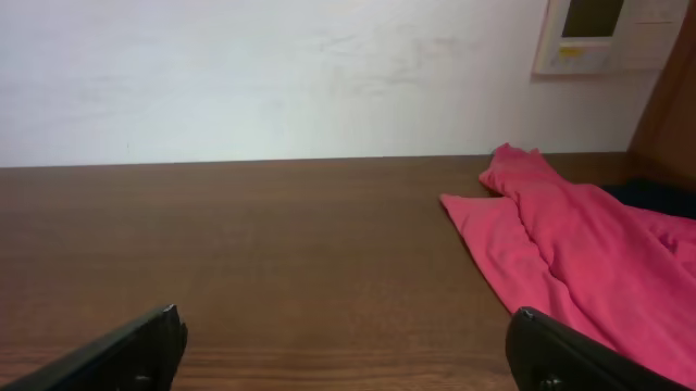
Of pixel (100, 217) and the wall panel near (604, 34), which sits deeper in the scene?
The wall panel near (604, 34)
